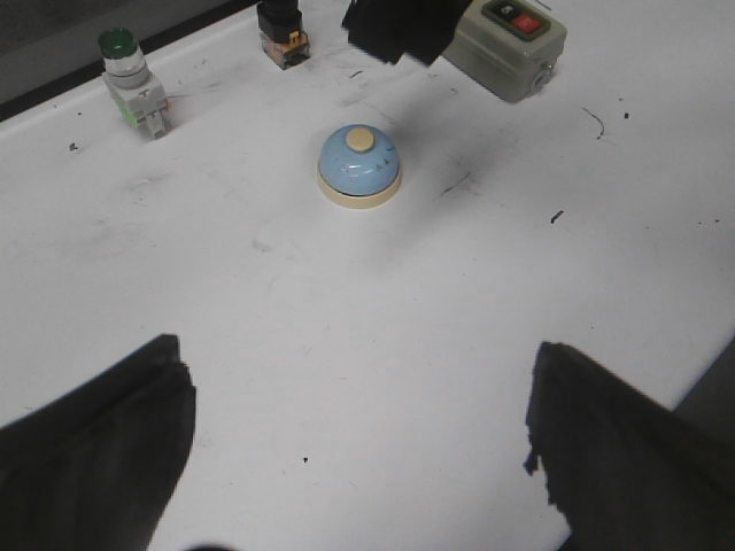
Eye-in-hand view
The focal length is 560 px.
Input: Report the depth difference of the point at (549, 175) with respect to the point at (388, 457).
Output: 118 mm
Input: Report the depth difference of the point at (296, 521) with respect to the point at (70, 488).
Output: 233 mm
Input: Report the depth difference of the point at (193, 119) with respect to the point at (389, 331).
Output: 92 mm
Input: how far away is the point at (49, 331) from the camera in this shot
Output: 358 mm
